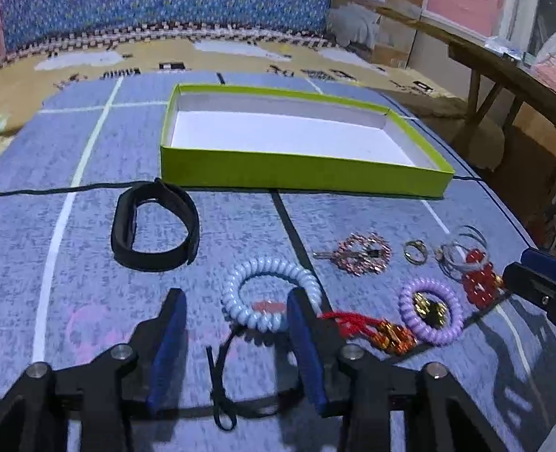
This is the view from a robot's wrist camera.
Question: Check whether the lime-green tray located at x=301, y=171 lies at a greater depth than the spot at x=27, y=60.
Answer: No

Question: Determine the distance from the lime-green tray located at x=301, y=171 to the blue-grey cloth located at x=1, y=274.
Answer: 223 mm

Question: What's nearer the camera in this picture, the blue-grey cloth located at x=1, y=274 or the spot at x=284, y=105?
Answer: The blue-grey cloth located at x=1, y=274

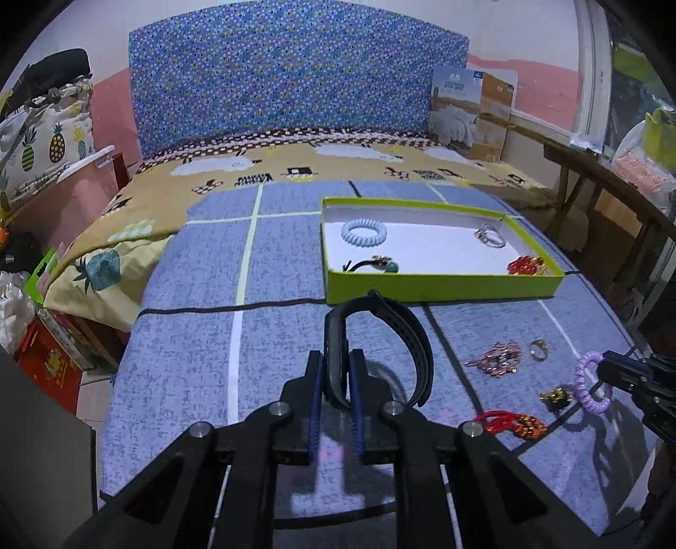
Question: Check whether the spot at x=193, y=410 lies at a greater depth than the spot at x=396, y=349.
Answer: No

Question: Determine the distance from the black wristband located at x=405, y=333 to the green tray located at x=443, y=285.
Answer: 94 mm

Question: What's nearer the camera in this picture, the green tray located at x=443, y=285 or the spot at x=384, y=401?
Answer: The spot at x=384, y=401

